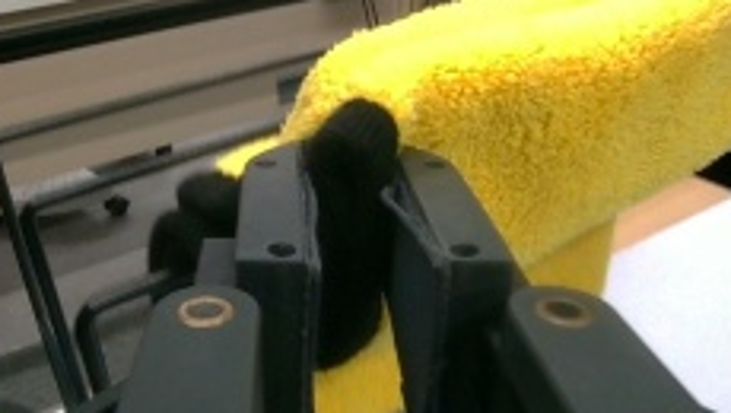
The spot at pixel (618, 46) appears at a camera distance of 15.0 centimeters.
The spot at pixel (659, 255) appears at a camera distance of 61.5 centimeters.
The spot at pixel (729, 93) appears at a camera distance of 17.0 centimeters.
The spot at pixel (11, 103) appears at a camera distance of 123.9 centimeters.
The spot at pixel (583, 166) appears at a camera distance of 16.0 centimeters.
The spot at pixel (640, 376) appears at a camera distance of 6.5 centimeters.
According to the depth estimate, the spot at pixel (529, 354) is 6.8 centimeters from the camera.
